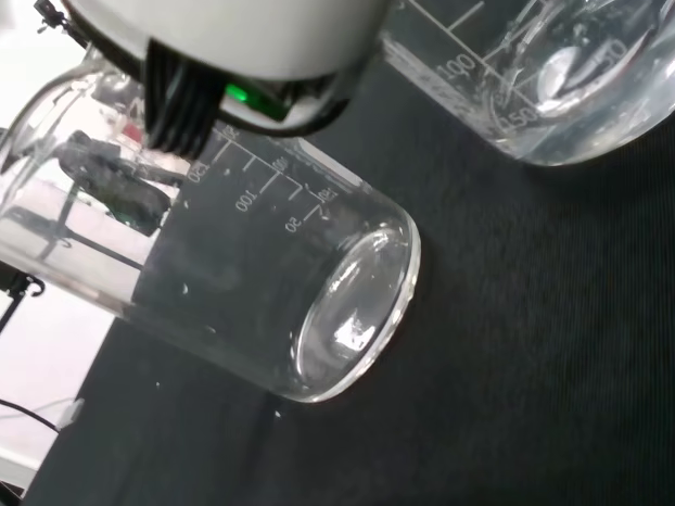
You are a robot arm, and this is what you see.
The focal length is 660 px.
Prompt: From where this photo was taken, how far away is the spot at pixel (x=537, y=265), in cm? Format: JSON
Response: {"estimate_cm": 13.5}

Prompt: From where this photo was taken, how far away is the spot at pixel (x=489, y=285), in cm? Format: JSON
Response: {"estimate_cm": 14.5}

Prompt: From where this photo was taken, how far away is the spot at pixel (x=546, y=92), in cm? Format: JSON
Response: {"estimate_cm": 12.4}

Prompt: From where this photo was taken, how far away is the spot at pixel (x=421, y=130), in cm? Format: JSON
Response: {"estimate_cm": 21.9}

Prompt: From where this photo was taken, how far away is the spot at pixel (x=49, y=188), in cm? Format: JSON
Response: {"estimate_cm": 14.1}

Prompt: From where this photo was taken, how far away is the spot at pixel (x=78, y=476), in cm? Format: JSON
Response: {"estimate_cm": 35.6}

